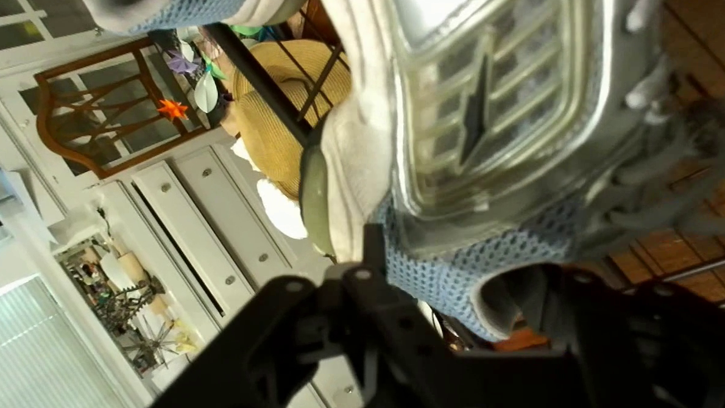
Along the viewing direction, how far away is the spot at (193, 335)?

Roughly 6 ft

Is the spot at (51, 75) less than 10 ft from the camera?

Yep

How far is the spot at (52, 139) from where the picture was taken?

Roughly 5 ft

